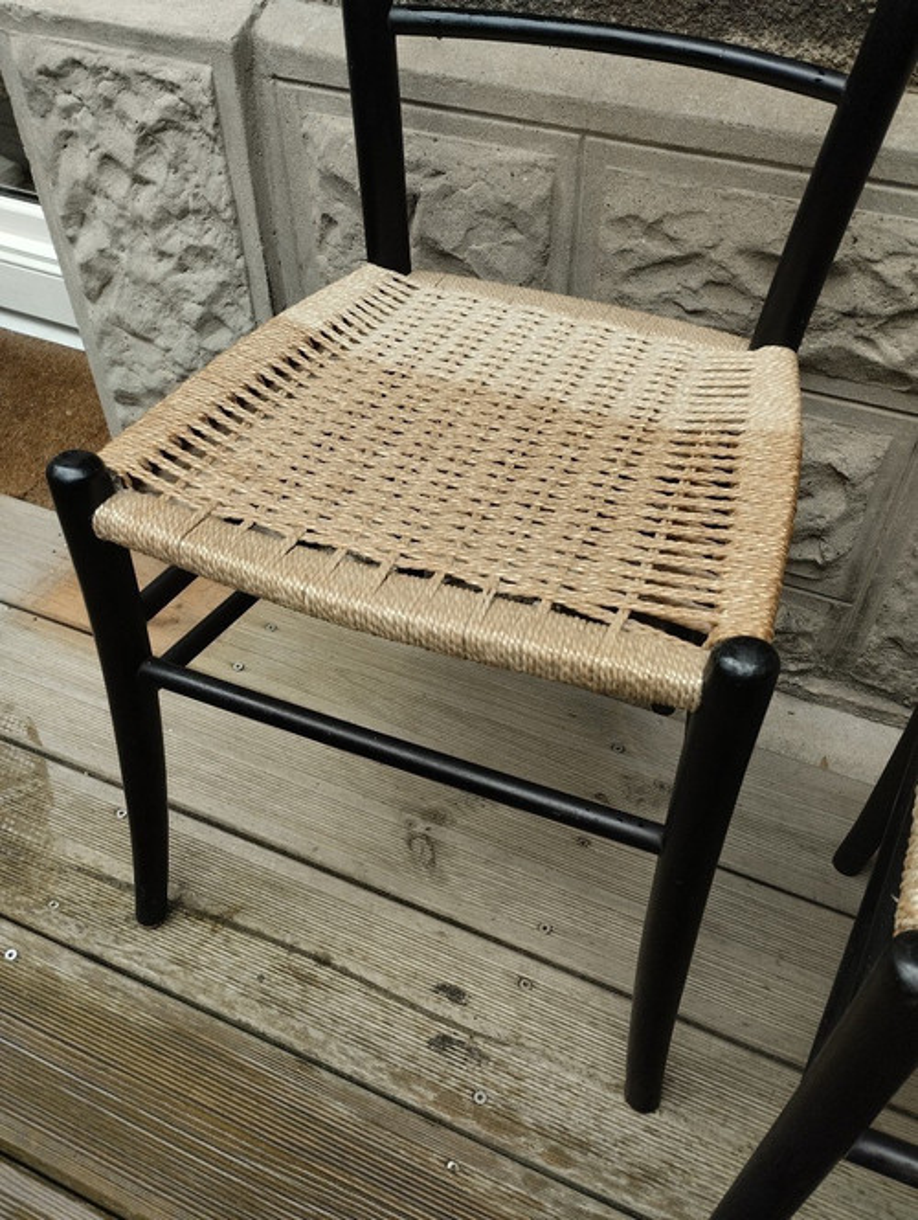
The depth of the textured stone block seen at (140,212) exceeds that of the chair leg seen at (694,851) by 23.1 inches.
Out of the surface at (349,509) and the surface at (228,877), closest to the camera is the surface at (349,509).
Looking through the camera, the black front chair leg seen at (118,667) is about 44.6 inches away.
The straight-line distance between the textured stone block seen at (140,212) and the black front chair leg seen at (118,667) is 25.8 inches.
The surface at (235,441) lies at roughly 44.7 inches from the camera.
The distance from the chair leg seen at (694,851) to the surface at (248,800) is 24.4 inches.
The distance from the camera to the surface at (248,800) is 58.7 inches.
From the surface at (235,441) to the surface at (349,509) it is 4.7 inches.
